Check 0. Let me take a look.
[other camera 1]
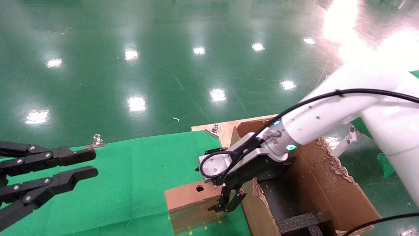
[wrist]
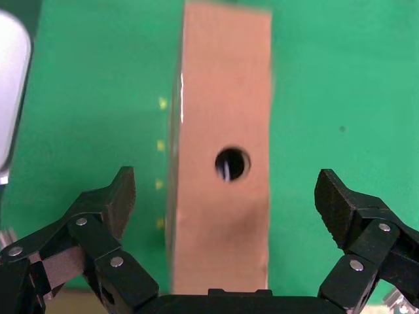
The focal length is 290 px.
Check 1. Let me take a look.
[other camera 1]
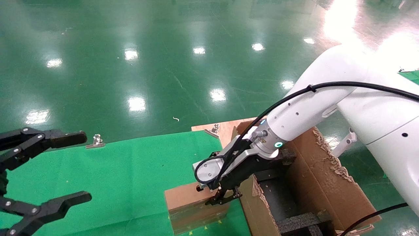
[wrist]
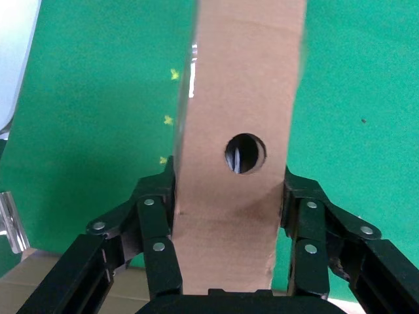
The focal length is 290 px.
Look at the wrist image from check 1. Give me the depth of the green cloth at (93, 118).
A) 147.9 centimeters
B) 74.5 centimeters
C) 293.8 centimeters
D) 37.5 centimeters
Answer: D)
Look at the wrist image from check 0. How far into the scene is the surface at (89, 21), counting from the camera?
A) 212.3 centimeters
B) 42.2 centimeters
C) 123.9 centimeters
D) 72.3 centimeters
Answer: B)
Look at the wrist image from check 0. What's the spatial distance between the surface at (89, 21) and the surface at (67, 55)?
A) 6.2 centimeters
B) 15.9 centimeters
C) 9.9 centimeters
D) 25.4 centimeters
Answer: A)
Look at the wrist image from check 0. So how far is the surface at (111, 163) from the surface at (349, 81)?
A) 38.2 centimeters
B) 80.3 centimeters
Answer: A)
